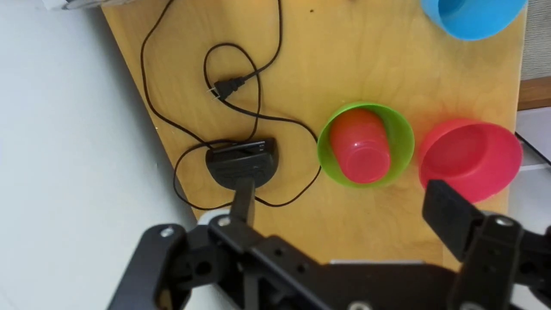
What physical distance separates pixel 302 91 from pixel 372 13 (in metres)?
0.120

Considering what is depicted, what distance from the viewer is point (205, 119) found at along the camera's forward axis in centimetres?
44.5

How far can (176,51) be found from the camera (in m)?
0.405

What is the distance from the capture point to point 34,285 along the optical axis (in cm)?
29.8

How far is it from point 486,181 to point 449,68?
16.4cm

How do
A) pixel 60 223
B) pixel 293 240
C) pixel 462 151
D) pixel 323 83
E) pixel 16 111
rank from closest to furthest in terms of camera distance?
pixel 16 111, pixel 60 223, pixel 323 83, pixel 462 151, pixel 293 240

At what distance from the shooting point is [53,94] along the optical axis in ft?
1.145

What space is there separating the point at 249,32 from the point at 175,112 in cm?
15.2

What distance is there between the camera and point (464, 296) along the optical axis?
2.84 inches

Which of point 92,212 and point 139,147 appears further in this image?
point 139,147

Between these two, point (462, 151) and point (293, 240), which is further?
point (293, 240)

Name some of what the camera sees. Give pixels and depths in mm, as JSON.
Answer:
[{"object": "plug", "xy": [229, 87], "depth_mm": 407}, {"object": "wall", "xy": [64, 129], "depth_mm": 354}, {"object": "pink bowl", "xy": [468, 151], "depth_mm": 435}, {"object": "green bowl", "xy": [401, 142], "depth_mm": 416}, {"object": "red cup", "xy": [362, 142], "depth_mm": 359}]

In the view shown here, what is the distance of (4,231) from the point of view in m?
0.280

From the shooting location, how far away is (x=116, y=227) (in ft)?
1.336

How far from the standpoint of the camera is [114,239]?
15.81 inches

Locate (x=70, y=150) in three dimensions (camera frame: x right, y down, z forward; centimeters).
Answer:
(-23.5, -0.6, 35.8)

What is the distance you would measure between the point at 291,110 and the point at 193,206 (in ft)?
0.748

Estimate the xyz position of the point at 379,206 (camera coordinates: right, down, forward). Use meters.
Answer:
(0.157, 0.077, 0.488)
